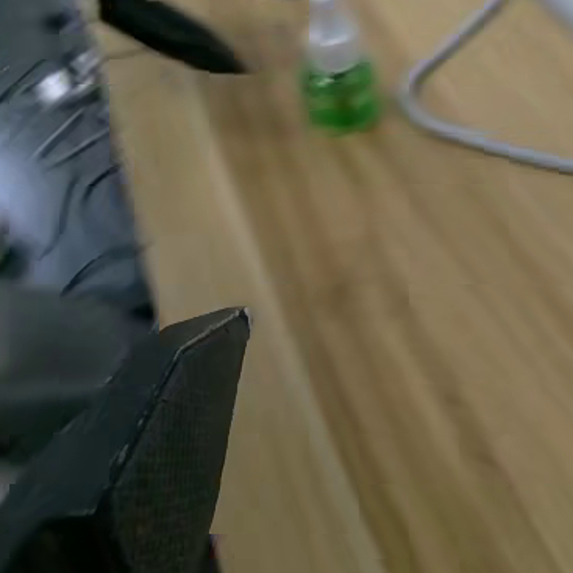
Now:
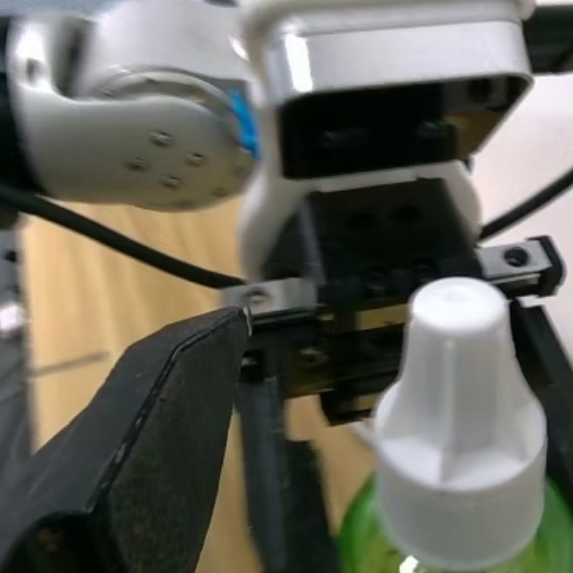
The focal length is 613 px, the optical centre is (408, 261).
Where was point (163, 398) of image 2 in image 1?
on the gripper
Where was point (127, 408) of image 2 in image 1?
on the gripper
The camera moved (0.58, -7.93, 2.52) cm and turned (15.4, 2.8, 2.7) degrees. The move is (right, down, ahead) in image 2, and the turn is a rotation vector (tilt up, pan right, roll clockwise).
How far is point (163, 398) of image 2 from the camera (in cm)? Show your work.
In image 1: it moves with the camera, so can't triangulate
Depth ~ 7.0 cm
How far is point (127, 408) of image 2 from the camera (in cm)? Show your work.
In image 1: it moves with the camera, so can't triangulate
Depth ~ 6.8 cm
